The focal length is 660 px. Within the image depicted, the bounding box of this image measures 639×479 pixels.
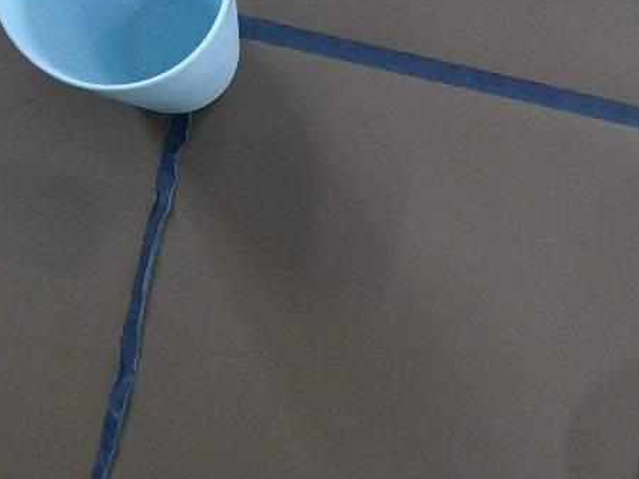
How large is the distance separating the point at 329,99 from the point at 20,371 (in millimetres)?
182

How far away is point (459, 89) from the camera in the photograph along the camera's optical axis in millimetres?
301

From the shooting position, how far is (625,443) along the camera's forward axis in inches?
11.56

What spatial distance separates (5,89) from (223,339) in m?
0.146

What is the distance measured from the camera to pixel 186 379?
0.300m

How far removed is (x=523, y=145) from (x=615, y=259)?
6.8cm

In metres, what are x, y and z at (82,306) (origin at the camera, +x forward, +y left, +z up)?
(0.302, 0.104, -0.030)

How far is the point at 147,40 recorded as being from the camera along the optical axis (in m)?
0.302

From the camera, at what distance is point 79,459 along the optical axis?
0.985ft

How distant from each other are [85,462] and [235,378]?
2.96 inches

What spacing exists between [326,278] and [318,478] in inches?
3.55

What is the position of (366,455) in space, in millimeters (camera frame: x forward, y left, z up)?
(297, -21, -98)

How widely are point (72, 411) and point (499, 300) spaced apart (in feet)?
0.645

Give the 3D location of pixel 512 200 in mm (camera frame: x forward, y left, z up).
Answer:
(299, -88, 18)

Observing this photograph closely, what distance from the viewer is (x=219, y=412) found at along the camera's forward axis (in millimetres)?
299

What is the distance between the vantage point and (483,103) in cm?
30.0

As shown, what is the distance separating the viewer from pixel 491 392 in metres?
0.296

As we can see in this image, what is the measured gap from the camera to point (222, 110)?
303 millimetres
